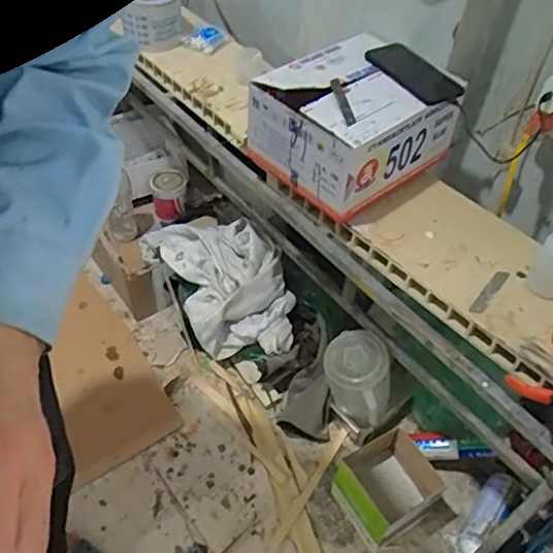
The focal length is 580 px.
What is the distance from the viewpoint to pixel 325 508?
43.89 inches

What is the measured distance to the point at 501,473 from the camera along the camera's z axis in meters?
1.145

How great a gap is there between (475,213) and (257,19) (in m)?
0.799

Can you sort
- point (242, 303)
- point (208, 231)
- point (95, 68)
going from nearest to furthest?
point (95, 68), point (242, 303), point (208, 231)

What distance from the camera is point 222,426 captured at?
4.020ft

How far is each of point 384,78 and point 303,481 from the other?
2.509ft

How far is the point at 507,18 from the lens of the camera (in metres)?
0.981

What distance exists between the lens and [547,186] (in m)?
1.037

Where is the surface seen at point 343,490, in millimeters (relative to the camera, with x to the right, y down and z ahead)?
(128, 411, 1113)

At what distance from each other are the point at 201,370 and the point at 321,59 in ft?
2.326

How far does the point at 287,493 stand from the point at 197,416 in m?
0.251

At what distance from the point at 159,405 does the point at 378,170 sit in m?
0.700

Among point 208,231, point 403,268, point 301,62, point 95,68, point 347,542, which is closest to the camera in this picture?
point 95,68

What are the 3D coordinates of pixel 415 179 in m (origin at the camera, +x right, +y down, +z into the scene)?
(0.239, -0.168, 0.998)

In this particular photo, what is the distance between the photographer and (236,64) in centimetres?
124.2

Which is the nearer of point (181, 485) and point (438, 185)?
point (438, 185)

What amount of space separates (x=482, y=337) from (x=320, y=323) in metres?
0.531

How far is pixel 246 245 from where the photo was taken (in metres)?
1.307

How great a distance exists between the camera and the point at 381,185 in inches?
36.69

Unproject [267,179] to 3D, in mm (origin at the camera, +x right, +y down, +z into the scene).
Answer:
(-16, -174, 1033)

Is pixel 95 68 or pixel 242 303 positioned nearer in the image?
pixel 95 68

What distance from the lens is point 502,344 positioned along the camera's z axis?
784 millimetres

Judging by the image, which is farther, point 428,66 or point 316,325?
point 316,325
